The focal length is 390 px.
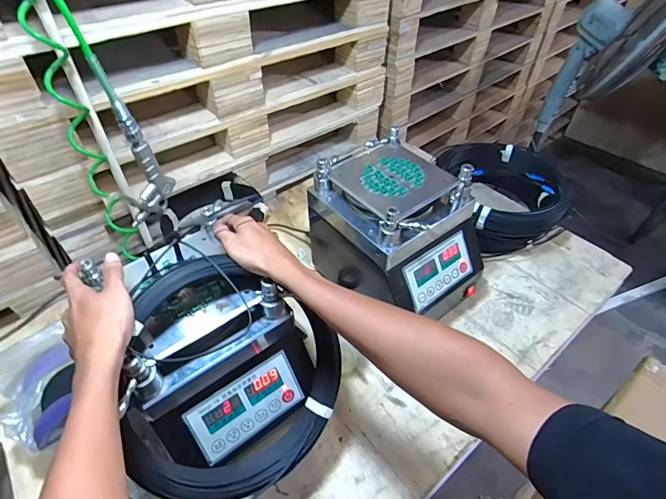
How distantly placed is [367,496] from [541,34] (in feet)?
6.311

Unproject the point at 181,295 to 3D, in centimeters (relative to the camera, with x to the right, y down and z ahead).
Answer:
(-20.4, 6.2, 51.5)

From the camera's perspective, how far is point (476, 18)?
1.400 m

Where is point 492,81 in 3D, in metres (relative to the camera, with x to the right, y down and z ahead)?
(0.713, -0.754, 1.742)

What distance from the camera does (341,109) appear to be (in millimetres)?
1218

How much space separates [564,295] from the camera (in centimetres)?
84.3

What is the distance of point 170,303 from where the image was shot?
0.492m

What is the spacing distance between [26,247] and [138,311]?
652 mm

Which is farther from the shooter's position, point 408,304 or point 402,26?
point 402,26

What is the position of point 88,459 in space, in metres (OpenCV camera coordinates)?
(-0.178, 0.153, 0.278)

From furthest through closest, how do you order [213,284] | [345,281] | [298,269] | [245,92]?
[245,92], [345,281], [213,284], [298,269]

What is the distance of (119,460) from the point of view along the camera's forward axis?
0.984 ft

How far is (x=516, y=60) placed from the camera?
70.87 inches

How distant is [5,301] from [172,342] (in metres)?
0.722

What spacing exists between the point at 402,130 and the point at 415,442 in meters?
1.097

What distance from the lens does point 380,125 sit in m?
1.380

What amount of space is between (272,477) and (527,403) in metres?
0.344

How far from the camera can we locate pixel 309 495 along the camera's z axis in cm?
58.4

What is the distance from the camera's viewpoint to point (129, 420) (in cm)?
44.8

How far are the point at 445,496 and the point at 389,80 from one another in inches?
53.53

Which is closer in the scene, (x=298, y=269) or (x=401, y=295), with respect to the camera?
(x=298, y=269)

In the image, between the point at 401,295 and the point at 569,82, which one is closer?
the point at 401,295

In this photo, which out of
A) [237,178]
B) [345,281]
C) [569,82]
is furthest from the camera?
[569,82]
